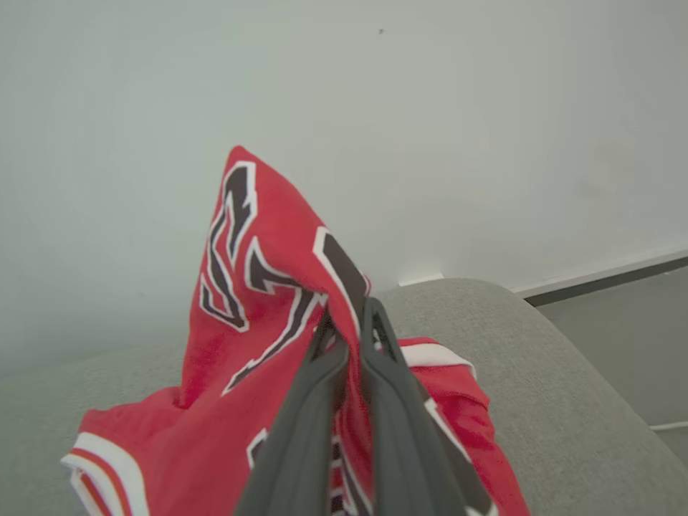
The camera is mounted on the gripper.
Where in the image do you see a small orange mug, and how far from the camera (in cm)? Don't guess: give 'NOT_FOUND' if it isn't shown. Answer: NOT_FOUND
Locate a pale wall with one point. Don't guess: give 'NOT_FOUND' if it isn't shown. Answer: (473, 107)
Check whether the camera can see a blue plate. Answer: No.
